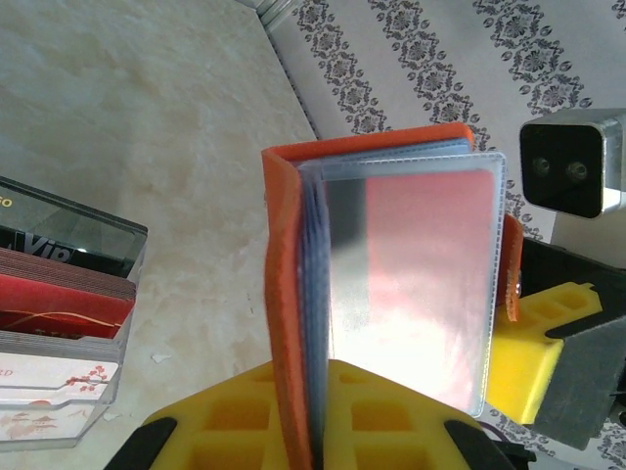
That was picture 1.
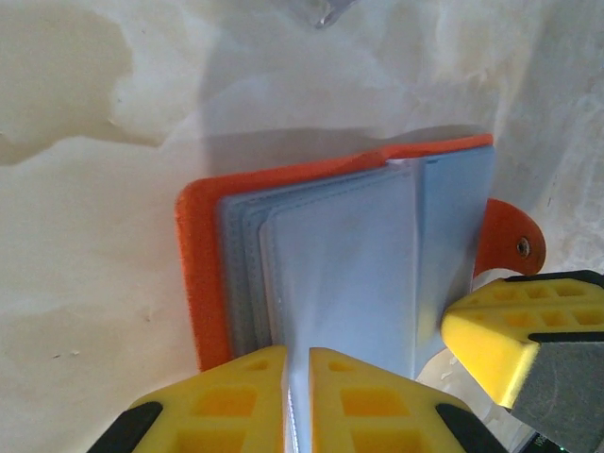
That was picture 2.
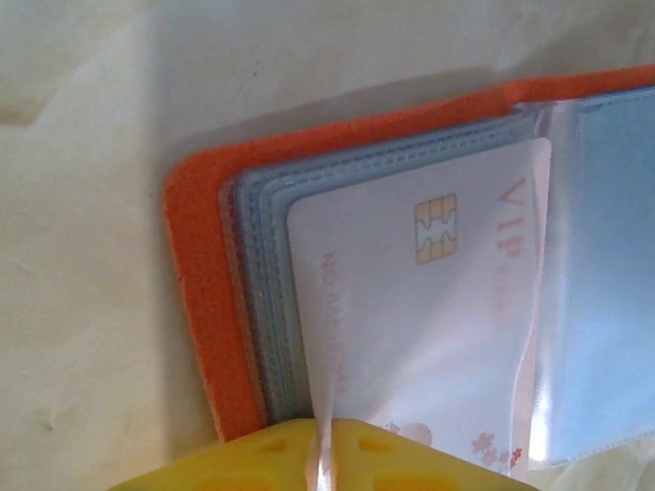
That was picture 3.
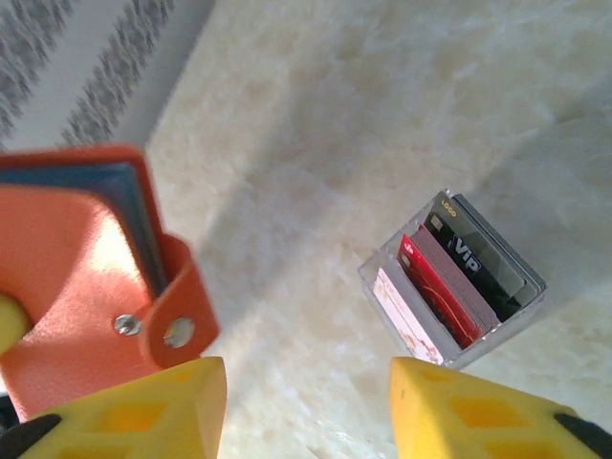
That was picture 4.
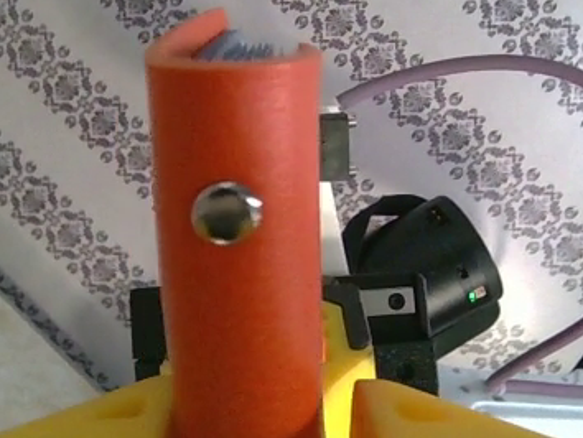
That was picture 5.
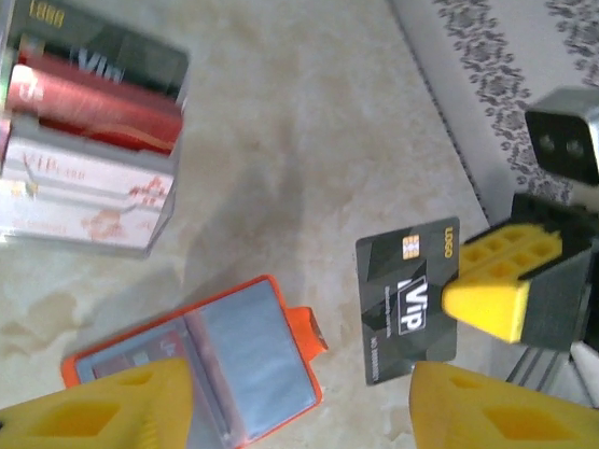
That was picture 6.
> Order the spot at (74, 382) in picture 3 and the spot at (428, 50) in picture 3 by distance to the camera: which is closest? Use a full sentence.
When the spot at (74, 382) in picture 3 and the spot at (428, 50) in picture 3 are compared by distance to the camera, the closer is the spot at (74, 382) in picture 3.
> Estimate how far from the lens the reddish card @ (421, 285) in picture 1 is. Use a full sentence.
The z-distance from the camera to the reddish card @ (421, 285) in picture 1 is 11.1 centimeters.
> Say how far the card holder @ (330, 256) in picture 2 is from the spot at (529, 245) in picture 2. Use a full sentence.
A straight line from the card holder @ (330, 256) in picture 2 to the spot at (529, 245) in picture 2 would be 11.8 centimeters long.
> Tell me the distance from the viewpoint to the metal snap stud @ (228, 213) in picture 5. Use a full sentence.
From where the picture was taken, the metal snap stud @ (228, 213) in picture 5 is about 6.9 centimeters away.
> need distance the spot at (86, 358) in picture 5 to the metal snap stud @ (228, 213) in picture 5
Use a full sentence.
Measured point to point, the spot at (86, 358) in picture 5 and the metal snap stud @ (228, 213) in picture 5 are 79.8 centimeters apart.
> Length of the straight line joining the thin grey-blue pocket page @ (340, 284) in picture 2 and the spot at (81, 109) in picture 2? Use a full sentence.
Going straight from the thin grey-blue pocket page @ (340, 284) in picture 2 to the spot at (81, 109) in picture 2 covers 7.6 centimeters.
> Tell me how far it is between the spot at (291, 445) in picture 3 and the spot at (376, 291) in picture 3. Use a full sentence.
The spot at (376, 291) in picture 3 lies at a distance from the spot at (291, 445) in picture 3 of about 2.8 centimeters.
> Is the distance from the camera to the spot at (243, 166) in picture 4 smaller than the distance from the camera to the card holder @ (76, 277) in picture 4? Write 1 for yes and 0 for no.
0
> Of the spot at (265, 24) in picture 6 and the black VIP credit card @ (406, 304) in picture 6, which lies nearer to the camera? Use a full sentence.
The spot at (265, 24) in picture 6 and the black VIP credit card @ (406, 304) in picture 6 differ in depth, and the closer of them is the black VIP credit card @ (406, 304) in picture 6.
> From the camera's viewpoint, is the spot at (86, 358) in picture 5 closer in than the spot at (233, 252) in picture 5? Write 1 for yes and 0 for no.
0
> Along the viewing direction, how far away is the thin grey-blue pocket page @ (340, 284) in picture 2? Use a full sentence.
Along the camera's viewing axis, the thin grey-blue pocket page @ (340, 284) in picture 2 is 10.7 centimeters out.
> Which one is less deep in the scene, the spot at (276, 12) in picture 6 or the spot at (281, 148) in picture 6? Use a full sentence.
Between the spot at (276, 12) in picture 6 and the spot at (281, 148) in picture 6, the one closer to the camera is the spot at (281, 148) in picture 6.
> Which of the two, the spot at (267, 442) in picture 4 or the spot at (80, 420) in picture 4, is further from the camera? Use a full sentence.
For the spot at (267, 442) in picture 4 versus the spot at (80, 420) in picture 4, the deeper object is the spot at (267, 442) in picture 4.
